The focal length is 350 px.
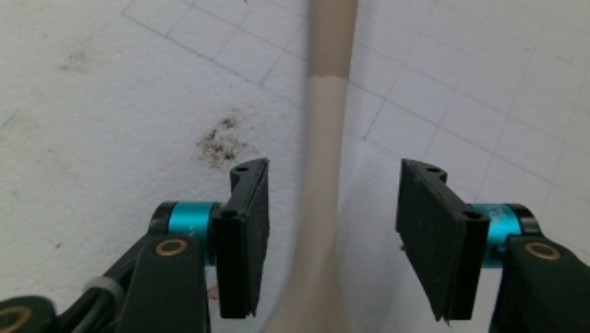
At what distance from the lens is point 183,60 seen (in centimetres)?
14.9

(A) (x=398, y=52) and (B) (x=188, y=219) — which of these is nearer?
(B) (x=188, y=219)

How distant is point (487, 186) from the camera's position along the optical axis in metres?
0.134

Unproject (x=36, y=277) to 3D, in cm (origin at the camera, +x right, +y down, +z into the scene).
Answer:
(-8.8, 3.8, 11.9)

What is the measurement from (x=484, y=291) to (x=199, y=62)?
135mm

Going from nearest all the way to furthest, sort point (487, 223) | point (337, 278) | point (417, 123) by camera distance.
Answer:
point (487, 223), point (337, 278), point (417, 123)

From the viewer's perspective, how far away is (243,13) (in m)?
0.158

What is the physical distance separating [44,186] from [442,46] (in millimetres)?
171

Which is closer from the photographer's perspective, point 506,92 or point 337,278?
point 337,278

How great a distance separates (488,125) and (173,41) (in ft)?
0.450

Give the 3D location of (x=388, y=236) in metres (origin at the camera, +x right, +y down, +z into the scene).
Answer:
(0.034, 0.026, 0.127)

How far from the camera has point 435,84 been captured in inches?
5.83

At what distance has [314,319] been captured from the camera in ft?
0.384

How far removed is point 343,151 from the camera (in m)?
0.137

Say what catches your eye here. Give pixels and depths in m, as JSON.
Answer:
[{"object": "wooden handle", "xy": [325, 178], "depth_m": 0.133}]

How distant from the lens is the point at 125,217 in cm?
12.7

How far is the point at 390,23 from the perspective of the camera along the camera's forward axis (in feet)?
0.518

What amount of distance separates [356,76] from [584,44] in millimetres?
108
